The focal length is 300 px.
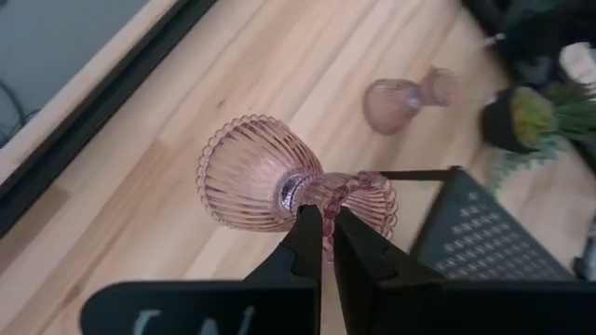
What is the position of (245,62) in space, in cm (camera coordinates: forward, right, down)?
(31.0, -5.7, -11.1)

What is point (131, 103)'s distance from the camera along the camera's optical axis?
26.7cm

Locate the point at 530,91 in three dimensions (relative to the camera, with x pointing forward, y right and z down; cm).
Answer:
(39.2, 30.2, -10.4)

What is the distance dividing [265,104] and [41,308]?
0.851ft

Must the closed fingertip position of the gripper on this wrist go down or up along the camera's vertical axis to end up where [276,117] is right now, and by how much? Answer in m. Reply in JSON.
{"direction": "up", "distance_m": 0.075}

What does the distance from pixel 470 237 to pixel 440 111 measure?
0.230 meters

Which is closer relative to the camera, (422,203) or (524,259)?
(524,259)

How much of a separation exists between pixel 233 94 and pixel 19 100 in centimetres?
16.8

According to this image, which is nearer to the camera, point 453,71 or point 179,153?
point 179,153

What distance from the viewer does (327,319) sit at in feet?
1.117

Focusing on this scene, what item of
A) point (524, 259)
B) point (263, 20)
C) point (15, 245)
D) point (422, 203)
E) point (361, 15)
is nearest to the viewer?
point (15, 245)

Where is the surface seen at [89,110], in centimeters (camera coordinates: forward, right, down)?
(24.1, -17.0, -4.9)

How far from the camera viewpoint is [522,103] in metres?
0.387

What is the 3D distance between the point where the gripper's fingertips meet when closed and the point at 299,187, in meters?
0.030

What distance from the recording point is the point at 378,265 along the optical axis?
0.065 metres

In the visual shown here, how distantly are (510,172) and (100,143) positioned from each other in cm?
55.2

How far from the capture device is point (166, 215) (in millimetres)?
276

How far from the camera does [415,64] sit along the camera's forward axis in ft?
1.321

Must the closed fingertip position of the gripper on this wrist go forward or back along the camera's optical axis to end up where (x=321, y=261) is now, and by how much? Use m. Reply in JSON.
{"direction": "back", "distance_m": 0.043}

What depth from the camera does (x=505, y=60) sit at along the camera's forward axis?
0.462m

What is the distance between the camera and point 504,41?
1.460 feet

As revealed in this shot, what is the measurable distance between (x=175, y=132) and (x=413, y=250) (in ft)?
0.755

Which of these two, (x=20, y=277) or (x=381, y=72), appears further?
(x=381, y=72)

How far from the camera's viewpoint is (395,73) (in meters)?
0.389

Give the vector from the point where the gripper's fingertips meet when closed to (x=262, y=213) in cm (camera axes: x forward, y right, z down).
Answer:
(2.7, -2.8, 0.0)

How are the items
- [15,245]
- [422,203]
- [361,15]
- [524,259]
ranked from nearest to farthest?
[15,245] < [524,259] < [361,15] < [422,203]

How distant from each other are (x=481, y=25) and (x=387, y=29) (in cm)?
18.0
